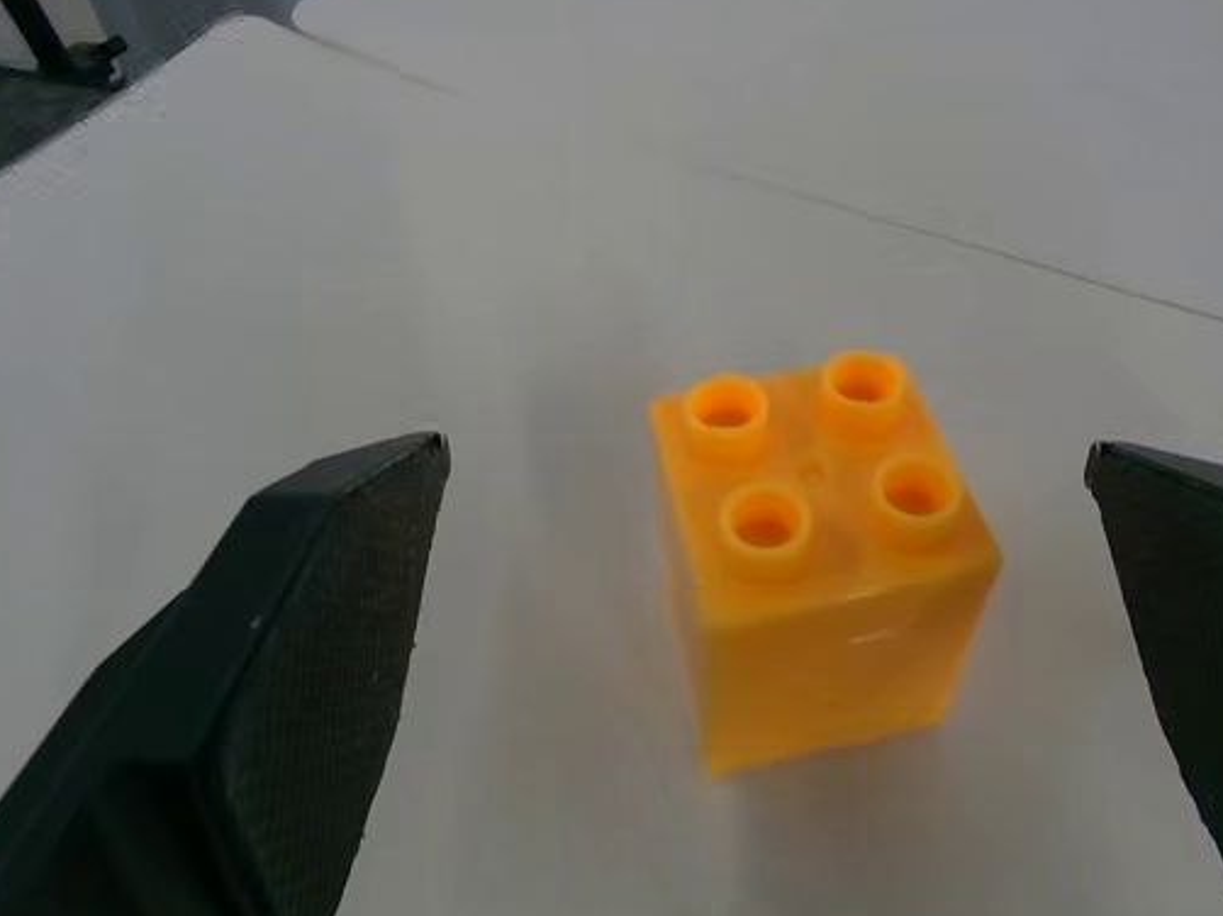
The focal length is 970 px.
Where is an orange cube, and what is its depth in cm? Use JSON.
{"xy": [827, 554], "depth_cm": 10.6}
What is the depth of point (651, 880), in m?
0.11
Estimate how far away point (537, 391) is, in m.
0.17
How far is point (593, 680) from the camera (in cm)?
13.1
